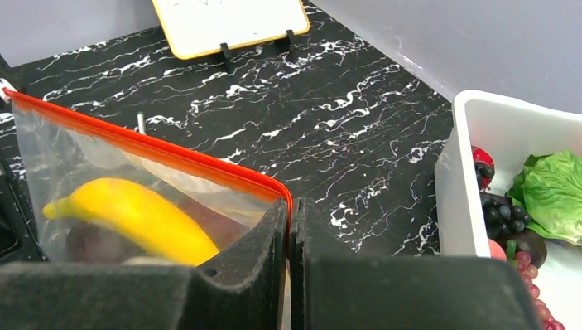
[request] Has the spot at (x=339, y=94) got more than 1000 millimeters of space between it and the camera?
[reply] No.
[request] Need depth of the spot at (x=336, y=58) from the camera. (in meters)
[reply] The depth is 0.762 meters.
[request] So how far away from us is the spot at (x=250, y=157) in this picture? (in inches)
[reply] The depth is 22.6 inches.
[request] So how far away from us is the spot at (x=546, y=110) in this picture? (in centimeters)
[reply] About 49.5 centimeters.
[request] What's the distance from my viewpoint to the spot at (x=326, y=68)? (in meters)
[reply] Around 0.736 meters.
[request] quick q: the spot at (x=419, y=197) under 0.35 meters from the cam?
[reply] No.
